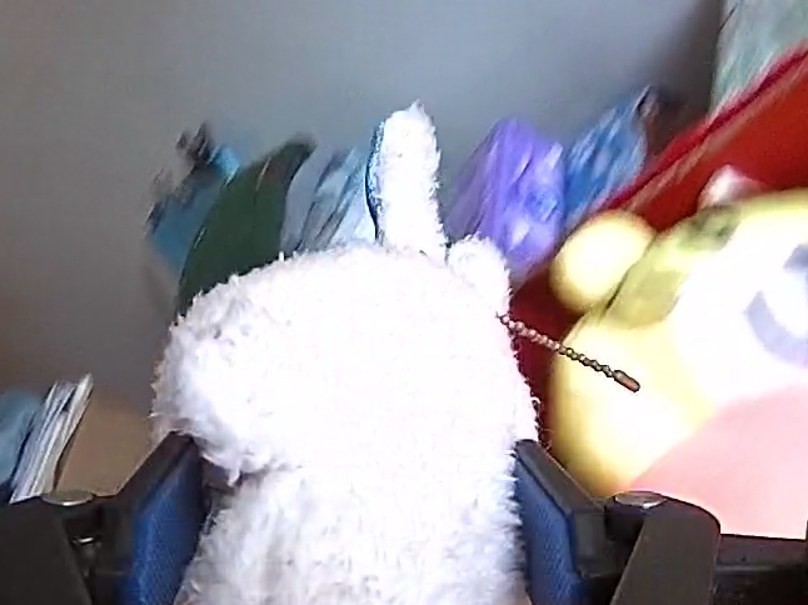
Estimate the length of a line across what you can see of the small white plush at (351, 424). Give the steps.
True size ≈ 4.6 cm
Endpoints: (196, 443), (531, 402)
Size in the image = sqrt((531 - 196)^2 + (443 - 402)^2) = 337 px
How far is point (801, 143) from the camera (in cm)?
26.2
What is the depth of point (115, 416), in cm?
125.8
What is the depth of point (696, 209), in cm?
29.2
